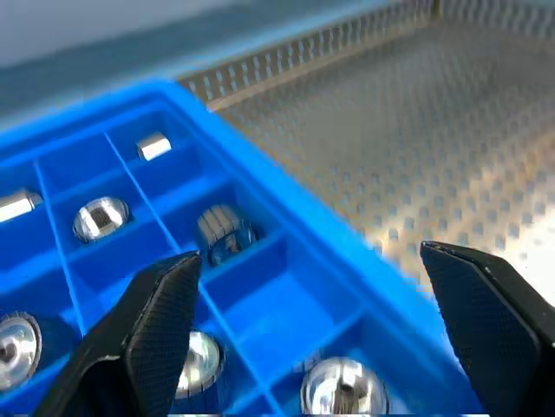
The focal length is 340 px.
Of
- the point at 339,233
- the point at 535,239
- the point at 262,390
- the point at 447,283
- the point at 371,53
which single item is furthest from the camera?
the point at 371,53

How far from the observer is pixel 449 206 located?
271 mm

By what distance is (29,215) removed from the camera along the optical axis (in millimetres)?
206

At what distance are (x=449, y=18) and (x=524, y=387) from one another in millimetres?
611

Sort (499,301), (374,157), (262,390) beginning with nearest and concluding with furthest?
(499,301)
(262,390)
(374,157)

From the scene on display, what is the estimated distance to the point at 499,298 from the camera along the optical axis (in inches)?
2.76

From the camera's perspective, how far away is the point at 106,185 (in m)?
0.222

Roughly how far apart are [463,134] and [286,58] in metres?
0.261

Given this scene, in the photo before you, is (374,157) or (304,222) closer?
(304,222)

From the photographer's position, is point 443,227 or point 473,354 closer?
point 473,354

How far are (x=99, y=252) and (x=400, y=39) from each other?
0.496 meters

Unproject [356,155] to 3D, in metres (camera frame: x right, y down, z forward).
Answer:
(0.073, -0.053, 0.322)

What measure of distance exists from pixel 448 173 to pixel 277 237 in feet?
0.619

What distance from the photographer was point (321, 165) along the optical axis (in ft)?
1.038

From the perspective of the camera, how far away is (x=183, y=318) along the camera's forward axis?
87 millimetres

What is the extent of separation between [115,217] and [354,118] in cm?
26.2

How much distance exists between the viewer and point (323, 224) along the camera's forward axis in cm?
16.1

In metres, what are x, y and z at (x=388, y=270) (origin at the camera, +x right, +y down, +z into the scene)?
(0.045, 0.024, 0.140)

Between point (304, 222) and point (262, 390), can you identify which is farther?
point (304, 222)

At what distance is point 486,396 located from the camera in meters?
0.075

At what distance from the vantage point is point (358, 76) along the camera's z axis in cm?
43.3

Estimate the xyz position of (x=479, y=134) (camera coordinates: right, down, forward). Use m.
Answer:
(0.197, -0.076, 0.333)

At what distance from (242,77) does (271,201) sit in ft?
1.052
